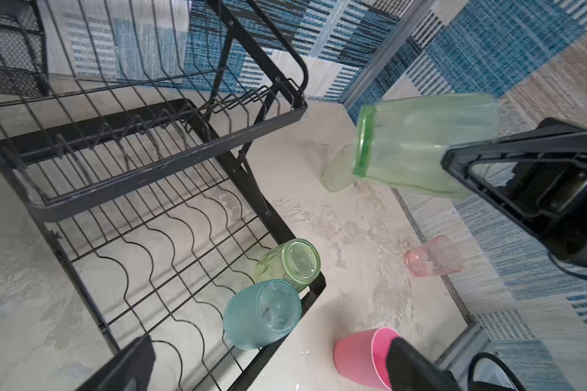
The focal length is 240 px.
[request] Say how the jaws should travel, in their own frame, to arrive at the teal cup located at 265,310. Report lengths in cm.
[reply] Using the gripper's own axes, the move from the fingertips to the teal cup located at 265,310 is 0.2 cm to the left, 13.1 cm down and 14.0 cm forward.
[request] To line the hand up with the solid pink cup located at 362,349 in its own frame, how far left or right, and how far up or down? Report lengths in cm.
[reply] Move 14.4 cm to the right and 25.4 cm down.
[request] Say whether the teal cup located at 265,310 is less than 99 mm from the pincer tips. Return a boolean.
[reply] false
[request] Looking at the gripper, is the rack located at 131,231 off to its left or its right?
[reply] Left, I think.
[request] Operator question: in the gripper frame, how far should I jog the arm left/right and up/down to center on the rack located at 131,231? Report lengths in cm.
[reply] The sideways and vertical offset from the gripper's axis to the rack located at 131,231 is 19.9 cm to the left and 10.0 cm down.
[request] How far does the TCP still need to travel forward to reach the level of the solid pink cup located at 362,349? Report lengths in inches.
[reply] About 7.1 in along the axis.
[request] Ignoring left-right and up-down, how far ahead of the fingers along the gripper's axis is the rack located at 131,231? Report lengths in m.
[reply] Approx. 0.252 m.
